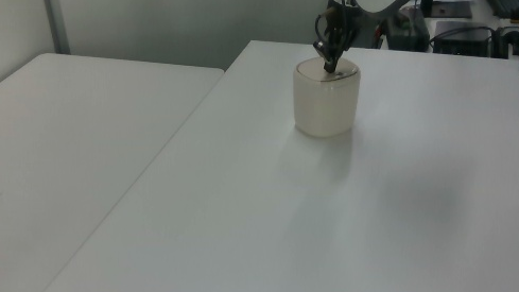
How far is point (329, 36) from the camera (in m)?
1.281
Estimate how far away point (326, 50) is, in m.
1.290
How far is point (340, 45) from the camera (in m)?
1.306
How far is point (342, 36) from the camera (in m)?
1.285
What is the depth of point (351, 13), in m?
1.228
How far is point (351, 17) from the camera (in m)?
1.236
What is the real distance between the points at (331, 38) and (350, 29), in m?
0.042
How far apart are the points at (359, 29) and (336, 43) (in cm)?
6.8
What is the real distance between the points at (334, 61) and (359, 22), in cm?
11.2
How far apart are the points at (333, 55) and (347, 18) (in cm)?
10.6
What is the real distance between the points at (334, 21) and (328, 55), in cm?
7.7
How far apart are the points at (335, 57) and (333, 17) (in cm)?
10.8
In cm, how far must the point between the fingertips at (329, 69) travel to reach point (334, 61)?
3.6
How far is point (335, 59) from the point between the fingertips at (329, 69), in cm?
3.7
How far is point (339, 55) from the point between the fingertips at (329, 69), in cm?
4.5
